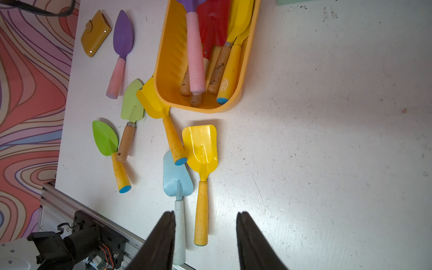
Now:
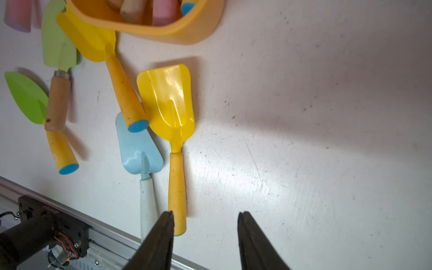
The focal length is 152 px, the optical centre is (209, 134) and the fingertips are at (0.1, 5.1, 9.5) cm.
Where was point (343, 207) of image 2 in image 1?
[326, 230]
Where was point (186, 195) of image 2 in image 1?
[209, 216]
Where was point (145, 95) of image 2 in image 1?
[186, 141]
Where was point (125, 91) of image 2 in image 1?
[174, 138]
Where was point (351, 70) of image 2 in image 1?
[318, 133]
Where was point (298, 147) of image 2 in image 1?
[289, 182]
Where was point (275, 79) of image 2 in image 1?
[270, 136]
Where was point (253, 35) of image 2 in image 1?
[256, 109]
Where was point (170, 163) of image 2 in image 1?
[198, 189]
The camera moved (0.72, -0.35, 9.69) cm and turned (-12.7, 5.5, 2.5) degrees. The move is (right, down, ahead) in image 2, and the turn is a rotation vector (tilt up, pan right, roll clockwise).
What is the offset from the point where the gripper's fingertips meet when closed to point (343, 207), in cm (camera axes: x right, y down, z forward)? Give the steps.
In image 1: (326, 230)
Lens distortion: small
Corrected for the turn = (326, 230) rotated by (12.7, -5.5, -2.5) degrees = (297, 180)
Parallax in x = 297 - 343 = -46 px
Pixels from centre = 297 - 209 = 88 px
Depth = (focal length * move right - pixels from centre * move ahead) / parallax = (152 * 0.72 - 88 * 9.69) / (-46) = (109.44 - 852.72) / (-46) = -743.28 / (-46) = 16.2 cm
Right of the camera ~ 14.4 cm
Down from the camera ~ 7.2 cm
Offset = (right, down, depth) - fingertips = (14.4, 7.2, 16.2) - (0.1, 5.1, 9.5) = (14.3, 2.1, 6.7) cm
Between the fingers? no
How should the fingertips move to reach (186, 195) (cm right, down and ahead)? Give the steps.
In image 1: (209, 216)
Lens distortion: small, but non-square pixels can throw off triangulation
Depth by eye ~ 22.4 cm
Right of the camera ~ -3.3 cm
Down from the camera ~ 8.4 cm
Offset = (right, down, depth) - fingertips = (-3.3, 8.4, 22.4) - (0.1, 5.1, 9.5) = (-3.4, 3.3, 12.9) cm
Between the fingers? no
